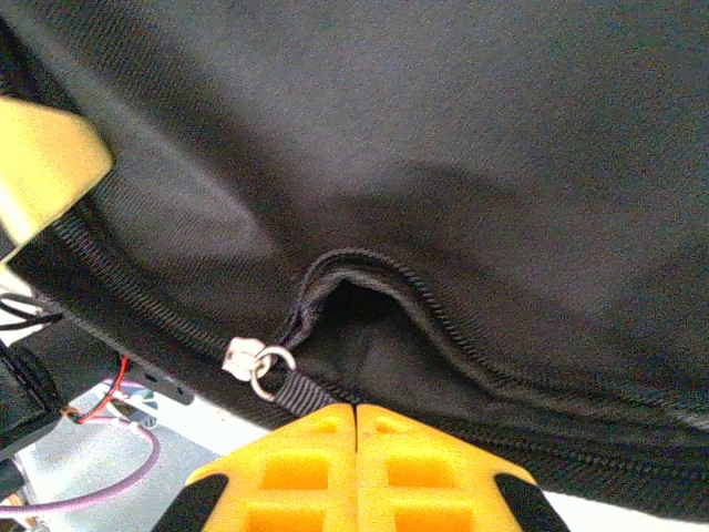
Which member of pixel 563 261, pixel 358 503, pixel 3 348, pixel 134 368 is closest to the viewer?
pixel 358 503

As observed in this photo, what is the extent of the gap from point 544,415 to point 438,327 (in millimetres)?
39

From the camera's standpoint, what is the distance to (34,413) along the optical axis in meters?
0.308

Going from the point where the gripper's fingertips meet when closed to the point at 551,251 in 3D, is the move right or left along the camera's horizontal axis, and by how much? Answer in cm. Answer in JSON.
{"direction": "right", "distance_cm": 5.8}

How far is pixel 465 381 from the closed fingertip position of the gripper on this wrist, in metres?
0.051

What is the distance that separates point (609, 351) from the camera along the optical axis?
0.423ft

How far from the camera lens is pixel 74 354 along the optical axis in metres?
0.333

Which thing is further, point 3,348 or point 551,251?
point 3,348

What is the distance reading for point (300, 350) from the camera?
0.458ft

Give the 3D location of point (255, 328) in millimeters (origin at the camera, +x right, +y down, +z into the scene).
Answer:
(-37, 24, 154)

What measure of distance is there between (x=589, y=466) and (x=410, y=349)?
5.7 cm

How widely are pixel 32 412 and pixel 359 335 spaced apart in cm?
29.8

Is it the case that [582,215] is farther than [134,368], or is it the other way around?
[134,368]

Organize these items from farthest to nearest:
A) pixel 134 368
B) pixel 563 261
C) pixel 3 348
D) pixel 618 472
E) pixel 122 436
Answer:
pixel 122 436
pixel 134 368
pixel 3 348
pixel 563 261
pixel 618 472

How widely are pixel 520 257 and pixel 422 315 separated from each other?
3.6 cm

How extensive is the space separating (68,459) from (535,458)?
65.2 cm

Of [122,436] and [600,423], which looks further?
[122,436]

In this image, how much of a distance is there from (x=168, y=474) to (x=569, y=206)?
0.468m

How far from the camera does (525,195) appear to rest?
128mm

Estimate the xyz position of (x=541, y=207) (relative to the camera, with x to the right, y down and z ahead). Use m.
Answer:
(0.054, -0.016, 0.128)

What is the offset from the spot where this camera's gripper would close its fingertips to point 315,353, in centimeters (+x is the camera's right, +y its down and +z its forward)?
(-1.5, -0.6, 4.7)

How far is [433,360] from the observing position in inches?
5.41

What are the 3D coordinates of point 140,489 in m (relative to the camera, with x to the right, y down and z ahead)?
(-0.249, 0.258, 0.487)

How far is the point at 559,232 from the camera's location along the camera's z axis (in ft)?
0.420

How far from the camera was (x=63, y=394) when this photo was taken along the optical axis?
32.7 cm

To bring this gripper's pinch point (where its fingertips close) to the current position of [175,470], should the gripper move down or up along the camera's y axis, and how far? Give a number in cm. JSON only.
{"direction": "down", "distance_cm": 17.3}

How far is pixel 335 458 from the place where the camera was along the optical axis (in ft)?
0.225
